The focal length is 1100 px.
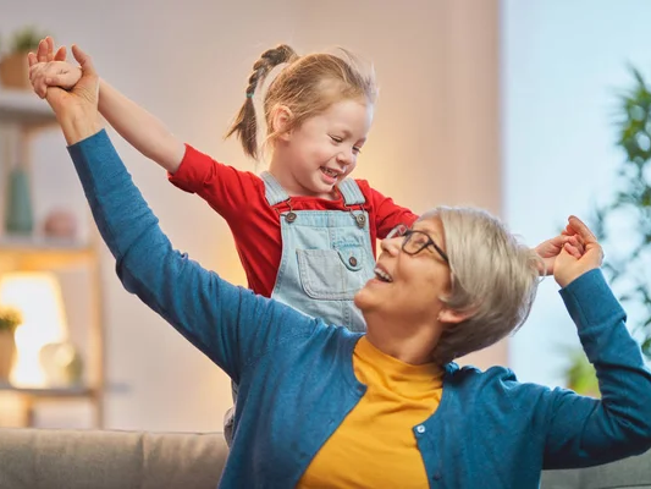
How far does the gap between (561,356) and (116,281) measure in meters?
1.86

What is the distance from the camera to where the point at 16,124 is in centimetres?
432

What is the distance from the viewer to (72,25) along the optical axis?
4.65 m

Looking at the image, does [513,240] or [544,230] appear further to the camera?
[544,230]

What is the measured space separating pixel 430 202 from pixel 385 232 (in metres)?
2.52

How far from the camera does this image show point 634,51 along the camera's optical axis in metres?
4.36

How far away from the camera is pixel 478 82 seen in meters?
4.33

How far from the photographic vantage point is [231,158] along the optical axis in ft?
16.6

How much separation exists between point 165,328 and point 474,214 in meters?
3.38

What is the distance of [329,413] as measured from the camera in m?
1.52

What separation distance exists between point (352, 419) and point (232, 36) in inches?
150

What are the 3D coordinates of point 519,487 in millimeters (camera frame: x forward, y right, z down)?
(1548, 273, 341)

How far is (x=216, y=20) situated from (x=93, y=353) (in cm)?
175

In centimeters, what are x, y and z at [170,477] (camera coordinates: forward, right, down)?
(194, -27, 41)

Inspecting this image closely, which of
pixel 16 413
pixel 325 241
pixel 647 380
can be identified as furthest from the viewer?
pixel 16 413

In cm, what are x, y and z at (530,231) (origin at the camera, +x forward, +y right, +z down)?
(429, 80, -5)

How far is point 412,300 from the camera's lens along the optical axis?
5.05ft

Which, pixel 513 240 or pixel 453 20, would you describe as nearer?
pixel 513 240

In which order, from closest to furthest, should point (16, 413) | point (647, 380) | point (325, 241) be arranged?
point (647, 380)
point (325, 241)
point (16, 413)

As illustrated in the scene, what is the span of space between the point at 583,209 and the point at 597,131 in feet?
1.08

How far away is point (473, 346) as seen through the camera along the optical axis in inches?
63.1

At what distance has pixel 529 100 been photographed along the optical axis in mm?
4314

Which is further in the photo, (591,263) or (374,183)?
(374,183)
